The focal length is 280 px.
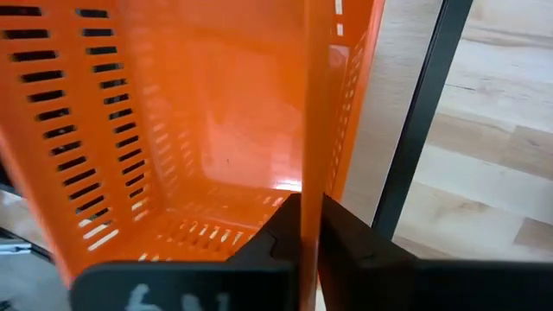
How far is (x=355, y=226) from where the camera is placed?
75mm

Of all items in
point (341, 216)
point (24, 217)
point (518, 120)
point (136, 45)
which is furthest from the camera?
point (24, 217)

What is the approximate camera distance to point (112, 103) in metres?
0.20

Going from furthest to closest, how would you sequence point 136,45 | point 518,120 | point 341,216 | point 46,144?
1. point 518,120
2. point 136,45
3. point 46,144
4. point 341,216

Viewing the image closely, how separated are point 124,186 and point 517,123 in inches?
14.57

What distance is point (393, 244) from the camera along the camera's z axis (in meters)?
0.07

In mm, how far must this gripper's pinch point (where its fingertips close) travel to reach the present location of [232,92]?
123

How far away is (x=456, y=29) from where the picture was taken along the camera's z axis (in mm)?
138

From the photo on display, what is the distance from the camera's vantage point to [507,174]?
0.954ft

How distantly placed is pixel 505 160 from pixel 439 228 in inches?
3.90

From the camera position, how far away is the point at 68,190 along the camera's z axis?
17.0 cm

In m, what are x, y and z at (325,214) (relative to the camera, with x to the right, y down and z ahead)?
(0.015, 0.018, 0.087)

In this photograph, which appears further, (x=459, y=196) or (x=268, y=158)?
(x=459, y=196)

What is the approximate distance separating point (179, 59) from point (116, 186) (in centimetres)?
10.2

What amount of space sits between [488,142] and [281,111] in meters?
0.24

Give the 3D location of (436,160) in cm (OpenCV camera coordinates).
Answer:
(17.8, 0.4, 30.8)

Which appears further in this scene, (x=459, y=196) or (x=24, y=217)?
(x=24, y=217)

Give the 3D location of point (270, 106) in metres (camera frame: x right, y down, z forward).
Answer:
(-0.004, -0.036, 0.201)

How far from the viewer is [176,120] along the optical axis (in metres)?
0.22

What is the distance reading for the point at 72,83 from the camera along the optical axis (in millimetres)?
171

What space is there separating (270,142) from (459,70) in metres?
0.23

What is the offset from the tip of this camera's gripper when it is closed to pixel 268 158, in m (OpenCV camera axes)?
(-0.017, -0.017, 0.105)

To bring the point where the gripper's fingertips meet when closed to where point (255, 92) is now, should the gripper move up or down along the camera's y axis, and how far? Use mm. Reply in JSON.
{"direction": "up", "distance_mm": 64}

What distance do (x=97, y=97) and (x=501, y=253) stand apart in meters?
0.41

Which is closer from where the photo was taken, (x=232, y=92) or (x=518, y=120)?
(x=232, y=92)

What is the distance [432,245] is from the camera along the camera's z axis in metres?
0.32

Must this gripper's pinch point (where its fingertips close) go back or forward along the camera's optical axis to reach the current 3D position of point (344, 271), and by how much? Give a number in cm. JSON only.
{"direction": "back", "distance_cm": 3.7}
